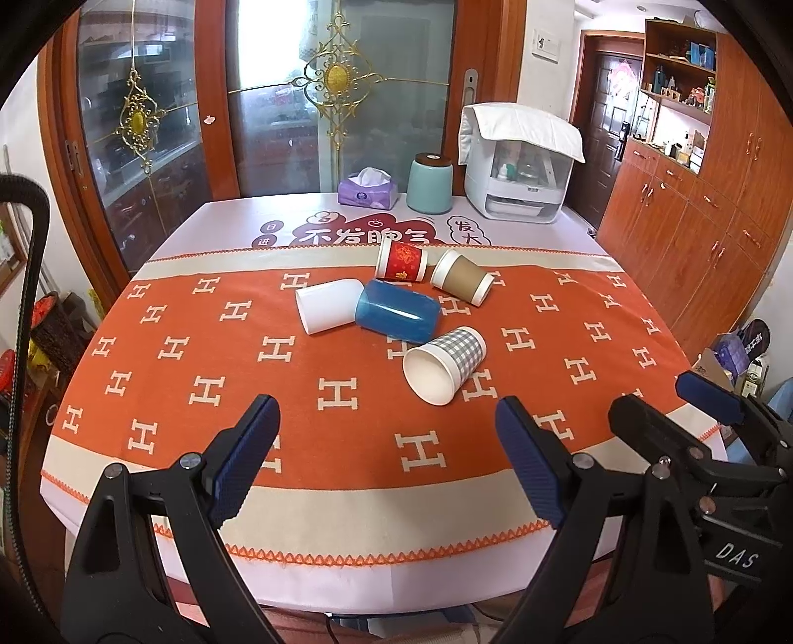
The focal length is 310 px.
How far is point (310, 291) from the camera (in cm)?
39.7
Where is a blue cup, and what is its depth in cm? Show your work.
Pixel: (398, 317)
Endpoints: (358, 300), (437, 326)
Span in the image = √((437 - 358)² + (326 - 300)²) = 83 px
Real span ≈ 10.7 cm
Depth = focal length · real span / span in the image = 310 · 10.7 / 83 = 40.0 cm
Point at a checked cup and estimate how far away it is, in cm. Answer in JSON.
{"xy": [445, 364], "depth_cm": 30.7}
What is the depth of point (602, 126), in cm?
218.1
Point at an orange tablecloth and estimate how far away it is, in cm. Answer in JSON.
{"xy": [198, 357], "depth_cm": 36.9}
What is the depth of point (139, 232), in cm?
110.0
